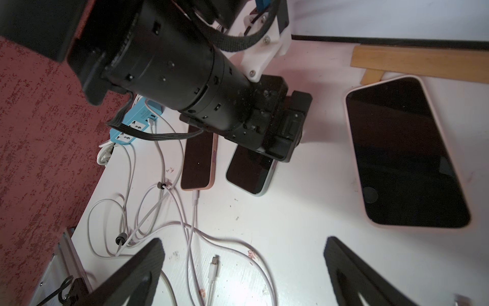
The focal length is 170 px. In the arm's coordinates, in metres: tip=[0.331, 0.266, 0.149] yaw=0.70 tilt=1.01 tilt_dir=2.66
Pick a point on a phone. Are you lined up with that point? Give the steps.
Phone: at (250, 169)
Spot straight below the gripper: (302, 242)
Offset right in the picture ≈ -0.062 m
Offset up in the picture ≈ 0.091 m
Picture right, in the arm's axes = (cos(yaw), sin(yaw)) = (cos(0.70), sin(0.70)) = (0.765, 0.644)
Picture up, in the arm's axes = (-sin(yaw), cos(yaw)) = (-0.644, 0.765)
Move = offset right × picture right + offset up × picture up = -0.062 × (0.765, 0.644) + 0.091 × (-0.644, 0.765) = (-0.106, 0.030) m
New position = tip + move = (0.331, 0.266) + (-0.106, 0.030) = (0.225, 0.296) m
Distance to move = √((-0.106)² + 0.030²) = 0.110 m
Lined up (within 0.02 m)? 0.110 ≥ 0.02, so no
